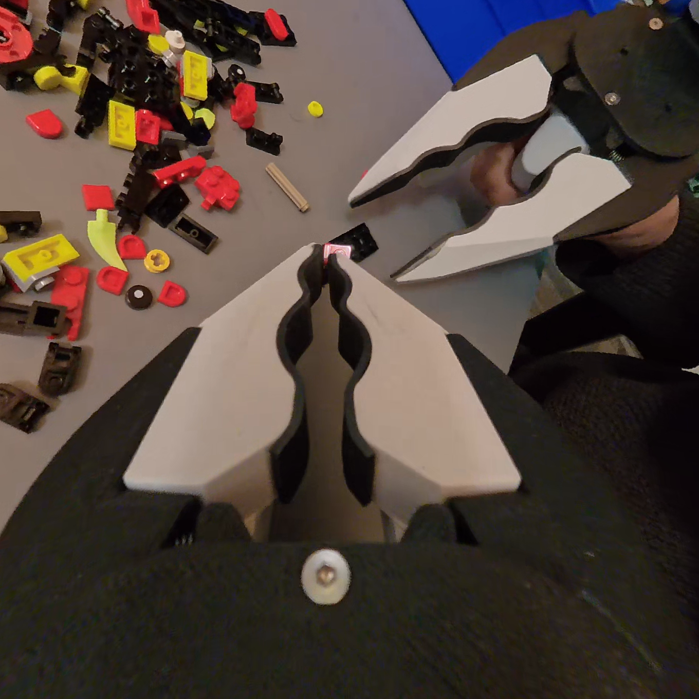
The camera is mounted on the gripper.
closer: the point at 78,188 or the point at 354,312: the point at 354,312
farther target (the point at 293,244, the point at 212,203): the point at 293,244
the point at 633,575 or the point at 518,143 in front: the point at 633,575
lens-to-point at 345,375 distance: 7 inches
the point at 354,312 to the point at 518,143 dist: 7 inches
